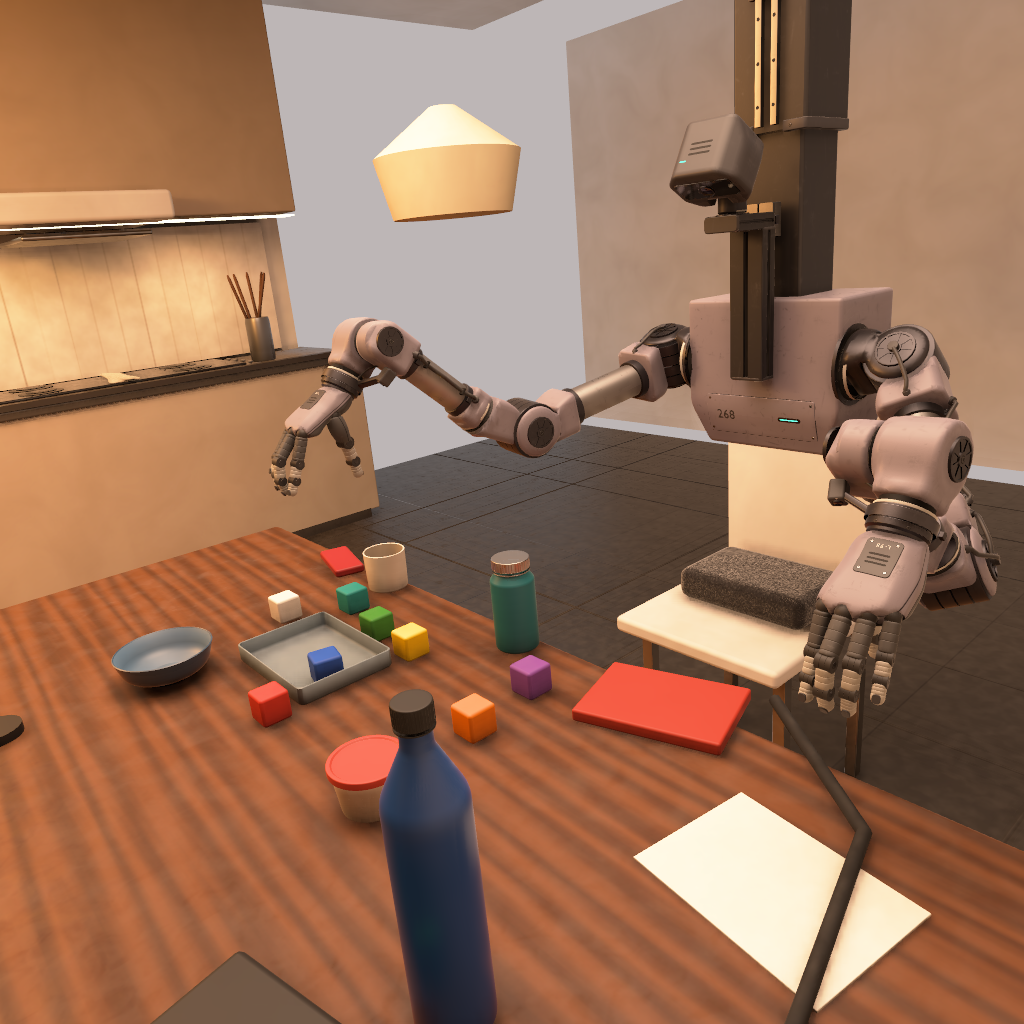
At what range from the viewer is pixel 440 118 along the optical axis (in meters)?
2.252

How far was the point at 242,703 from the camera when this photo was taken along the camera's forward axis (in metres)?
1.185

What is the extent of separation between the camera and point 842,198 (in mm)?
4542

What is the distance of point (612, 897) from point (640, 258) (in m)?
5.456

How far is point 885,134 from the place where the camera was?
428.4 cm

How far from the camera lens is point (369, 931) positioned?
2.495 ft

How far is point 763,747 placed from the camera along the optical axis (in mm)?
976

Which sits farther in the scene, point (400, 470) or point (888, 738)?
point (400, 470)

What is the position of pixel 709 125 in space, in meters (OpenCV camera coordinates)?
(0.282, -0.552, 1.147)

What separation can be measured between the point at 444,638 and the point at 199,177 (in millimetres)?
3321

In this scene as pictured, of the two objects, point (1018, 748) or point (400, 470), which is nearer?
point (1018, 748)

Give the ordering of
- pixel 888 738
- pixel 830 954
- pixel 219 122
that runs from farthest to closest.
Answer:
pixel 219 122 → pixel 888 738 → pixel 830 954

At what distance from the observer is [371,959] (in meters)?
0.730

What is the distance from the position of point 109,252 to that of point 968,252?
14.224 feet

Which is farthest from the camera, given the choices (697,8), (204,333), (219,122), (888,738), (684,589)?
(697,8)

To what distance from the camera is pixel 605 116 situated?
5609mm

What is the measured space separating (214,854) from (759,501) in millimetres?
1593

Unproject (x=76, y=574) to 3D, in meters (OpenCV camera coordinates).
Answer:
(-1.906, 0.274, 3.513)

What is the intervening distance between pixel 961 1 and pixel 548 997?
479.7 centimetres

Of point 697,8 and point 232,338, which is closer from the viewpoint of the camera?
point 232,338

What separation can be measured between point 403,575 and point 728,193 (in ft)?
2.843

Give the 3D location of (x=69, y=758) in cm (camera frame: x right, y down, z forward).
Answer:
(-59.9, 33.3, 108.6)

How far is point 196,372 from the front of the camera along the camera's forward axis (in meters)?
3.833
